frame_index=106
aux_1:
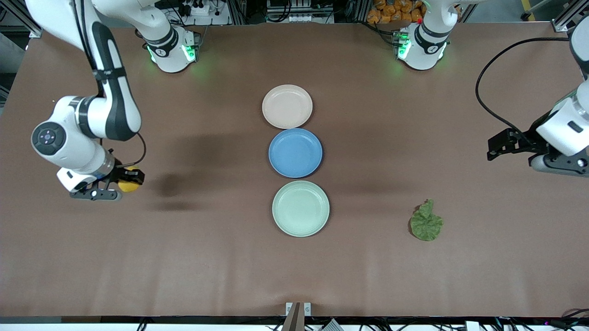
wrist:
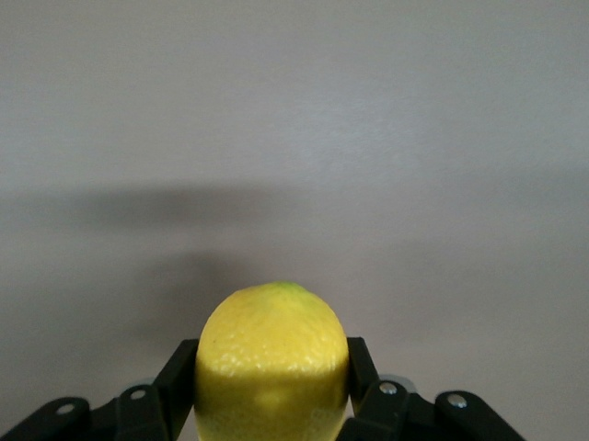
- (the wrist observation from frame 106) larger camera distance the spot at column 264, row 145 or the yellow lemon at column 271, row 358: spot at column 264, row 145
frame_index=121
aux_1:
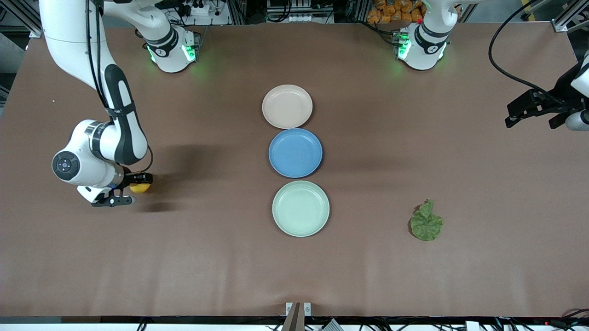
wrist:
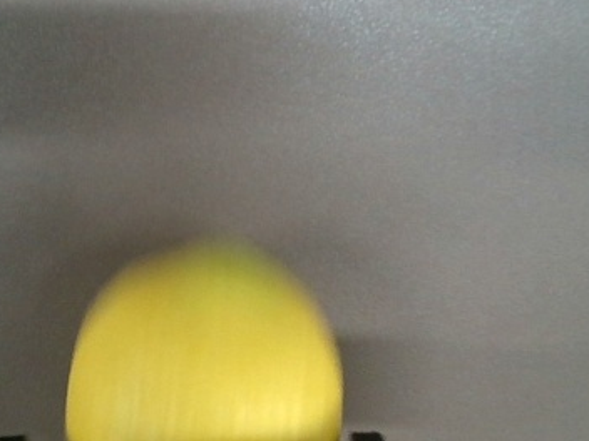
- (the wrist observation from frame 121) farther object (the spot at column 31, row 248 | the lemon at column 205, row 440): spot at column 31, row 248
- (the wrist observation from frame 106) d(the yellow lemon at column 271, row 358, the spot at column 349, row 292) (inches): 6.7
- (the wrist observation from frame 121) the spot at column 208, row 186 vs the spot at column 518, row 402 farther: spot at column 518, row 402
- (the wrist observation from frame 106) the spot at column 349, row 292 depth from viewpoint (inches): 11.0
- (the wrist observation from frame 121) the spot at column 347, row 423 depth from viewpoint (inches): 7.1
